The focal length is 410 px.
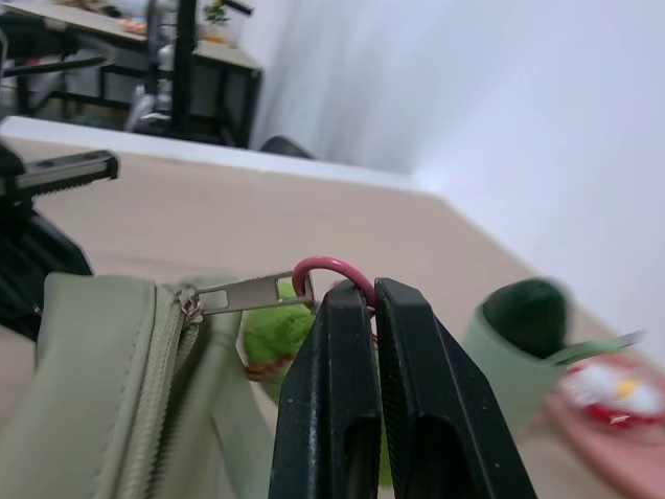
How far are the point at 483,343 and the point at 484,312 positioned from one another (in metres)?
0.03

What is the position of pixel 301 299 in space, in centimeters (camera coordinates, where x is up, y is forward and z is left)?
(-1.3, 10.9, 0.8)

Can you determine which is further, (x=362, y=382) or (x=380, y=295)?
(x=380, y=295)

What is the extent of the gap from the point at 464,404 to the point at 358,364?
0.02 meters

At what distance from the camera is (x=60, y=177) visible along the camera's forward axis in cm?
18.8

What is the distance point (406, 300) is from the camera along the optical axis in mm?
83

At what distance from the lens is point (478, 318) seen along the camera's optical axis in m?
0.29

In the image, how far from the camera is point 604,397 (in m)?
0.36

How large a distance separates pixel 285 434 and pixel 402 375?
2.1 cm

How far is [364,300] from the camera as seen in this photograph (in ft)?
0.29

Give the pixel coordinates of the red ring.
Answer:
(330, 272)

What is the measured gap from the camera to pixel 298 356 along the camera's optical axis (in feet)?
0.23

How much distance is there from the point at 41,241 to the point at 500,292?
10.79 inches

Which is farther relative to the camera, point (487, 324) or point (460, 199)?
point (460, 199)

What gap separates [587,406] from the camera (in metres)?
0.35

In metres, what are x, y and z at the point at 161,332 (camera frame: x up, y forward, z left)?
(-0.025, 0.122, 0.051)

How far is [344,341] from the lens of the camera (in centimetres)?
7.1
